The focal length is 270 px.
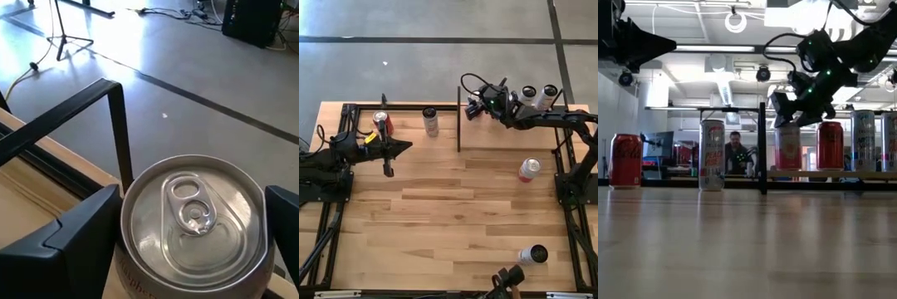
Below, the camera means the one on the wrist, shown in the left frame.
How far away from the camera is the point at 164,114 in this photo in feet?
5.75

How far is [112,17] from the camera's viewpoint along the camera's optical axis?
280.4 cm

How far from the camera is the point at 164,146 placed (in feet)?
5.10

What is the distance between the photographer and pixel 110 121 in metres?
1.73

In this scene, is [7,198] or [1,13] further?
[1,13]

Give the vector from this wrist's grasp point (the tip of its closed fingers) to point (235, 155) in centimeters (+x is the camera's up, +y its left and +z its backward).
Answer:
(-1.6, -46.8, -138.4)

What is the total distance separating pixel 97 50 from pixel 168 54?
23.93 inches

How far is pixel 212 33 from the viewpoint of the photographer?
2.58m

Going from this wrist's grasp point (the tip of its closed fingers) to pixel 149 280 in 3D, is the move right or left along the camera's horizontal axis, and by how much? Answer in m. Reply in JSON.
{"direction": "left", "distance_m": 0.021}

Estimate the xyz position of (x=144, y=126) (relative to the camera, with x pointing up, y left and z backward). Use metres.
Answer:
(0.141, 0.028, -1.675)

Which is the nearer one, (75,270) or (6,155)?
(75,270)

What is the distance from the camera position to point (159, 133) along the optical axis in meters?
1.63

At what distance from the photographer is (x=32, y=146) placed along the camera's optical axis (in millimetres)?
331

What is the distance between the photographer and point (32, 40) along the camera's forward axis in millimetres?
2434

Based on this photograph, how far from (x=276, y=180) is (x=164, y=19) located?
2142mm

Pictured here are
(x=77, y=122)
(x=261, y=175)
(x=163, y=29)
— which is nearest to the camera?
(x=261, y=175)

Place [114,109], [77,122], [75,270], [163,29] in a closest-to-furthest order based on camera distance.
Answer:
1. [75,270]
2. [114,109]
3. [77,122]
4. [163,29]

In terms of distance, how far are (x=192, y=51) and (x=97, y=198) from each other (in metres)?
2.43

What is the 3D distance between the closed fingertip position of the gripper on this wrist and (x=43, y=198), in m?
0.24

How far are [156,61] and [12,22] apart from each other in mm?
1532

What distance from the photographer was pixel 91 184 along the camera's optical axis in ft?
0.96

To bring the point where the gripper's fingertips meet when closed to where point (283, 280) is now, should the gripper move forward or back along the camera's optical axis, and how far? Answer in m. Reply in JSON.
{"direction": "forward", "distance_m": 0.109}

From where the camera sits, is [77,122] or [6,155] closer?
[6,155]

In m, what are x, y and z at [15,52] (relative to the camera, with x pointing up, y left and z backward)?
(0.796, 1.085, -2.295)

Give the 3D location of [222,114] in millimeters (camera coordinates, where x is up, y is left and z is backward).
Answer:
(233, -482, -1746)

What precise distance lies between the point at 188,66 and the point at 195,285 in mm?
2224

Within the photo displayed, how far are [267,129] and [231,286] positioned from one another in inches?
68.08
